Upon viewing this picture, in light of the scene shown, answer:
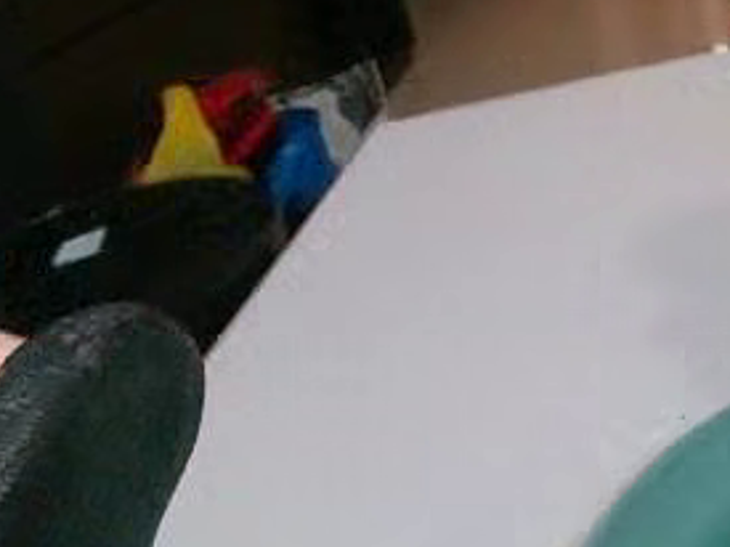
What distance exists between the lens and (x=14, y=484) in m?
0.069

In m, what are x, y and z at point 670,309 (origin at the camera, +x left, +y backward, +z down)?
(-0.125, -0.430, 0.015)

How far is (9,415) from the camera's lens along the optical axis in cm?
7.5

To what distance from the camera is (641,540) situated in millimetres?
279

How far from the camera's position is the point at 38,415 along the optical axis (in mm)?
75

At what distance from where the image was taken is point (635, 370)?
0.400 meters

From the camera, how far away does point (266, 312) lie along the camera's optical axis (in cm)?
57.4

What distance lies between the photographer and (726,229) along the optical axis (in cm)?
47.2

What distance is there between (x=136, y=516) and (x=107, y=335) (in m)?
0.014

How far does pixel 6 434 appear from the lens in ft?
0.240

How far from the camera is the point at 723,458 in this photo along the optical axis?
29.6 cm

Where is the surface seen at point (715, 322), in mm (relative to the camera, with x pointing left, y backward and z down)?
(-137, -410, 19)

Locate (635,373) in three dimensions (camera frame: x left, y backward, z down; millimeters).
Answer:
(-102, -398, 38)
